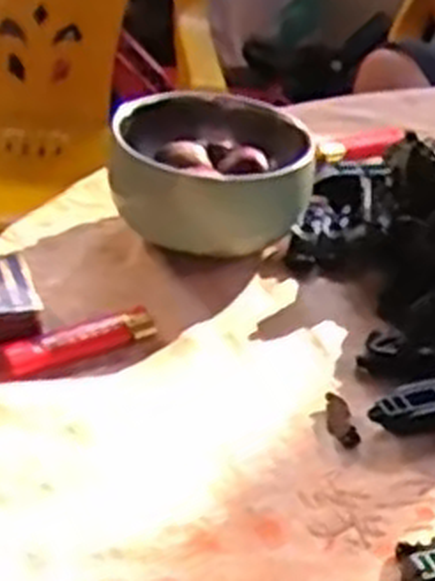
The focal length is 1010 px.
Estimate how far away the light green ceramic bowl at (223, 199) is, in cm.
62.0
